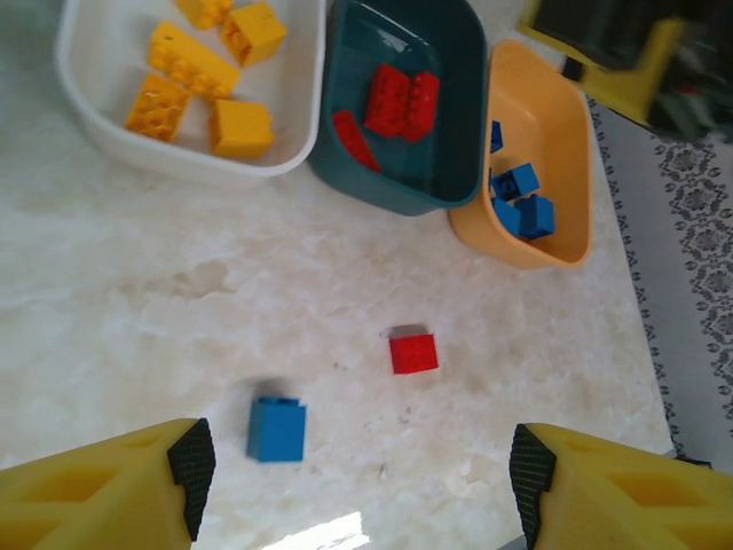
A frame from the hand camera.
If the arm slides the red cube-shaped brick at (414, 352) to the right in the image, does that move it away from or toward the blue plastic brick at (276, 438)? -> away from
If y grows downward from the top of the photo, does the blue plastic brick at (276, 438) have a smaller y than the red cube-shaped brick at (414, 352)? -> no
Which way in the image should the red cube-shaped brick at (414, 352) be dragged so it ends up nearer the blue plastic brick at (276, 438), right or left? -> left
